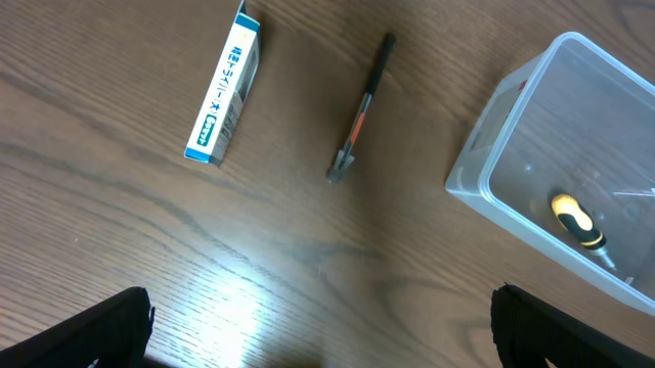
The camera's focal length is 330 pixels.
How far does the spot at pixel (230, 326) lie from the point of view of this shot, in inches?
13.9
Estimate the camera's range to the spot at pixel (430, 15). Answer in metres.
0.396
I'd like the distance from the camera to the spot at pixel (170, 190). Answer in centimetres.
34.9
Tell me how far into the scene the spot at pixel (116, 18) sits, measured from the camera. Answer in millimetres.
346
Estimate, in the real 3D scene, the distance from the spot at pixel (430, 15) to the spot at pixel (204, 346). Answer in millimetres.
454
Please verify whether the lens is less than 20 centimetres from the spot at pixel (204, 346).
nope
